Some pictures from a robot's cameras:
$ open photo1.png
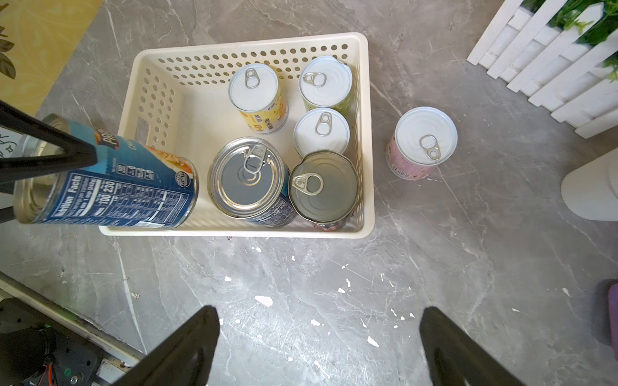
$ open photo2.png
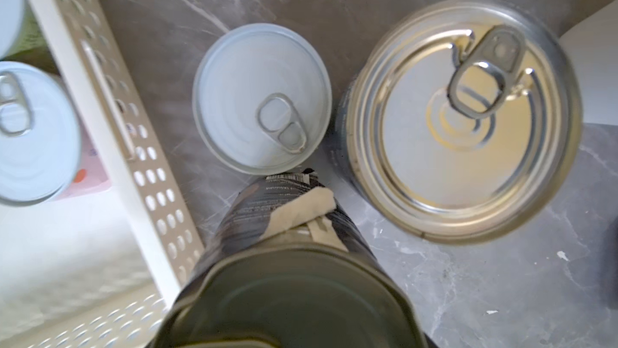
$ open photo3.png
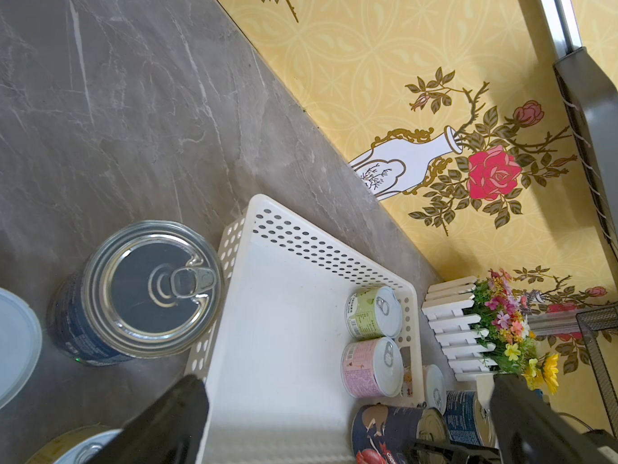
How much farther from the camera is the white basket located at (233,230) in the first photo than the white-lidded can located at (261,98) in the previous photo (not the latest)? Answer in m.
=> 0.103 m
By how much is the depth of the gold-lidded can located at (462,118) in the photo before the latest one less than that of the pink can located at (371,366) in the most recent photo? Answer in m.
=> 0.319 m
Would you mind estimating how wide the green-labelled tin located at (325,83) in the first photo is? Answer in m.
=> 0.074 m
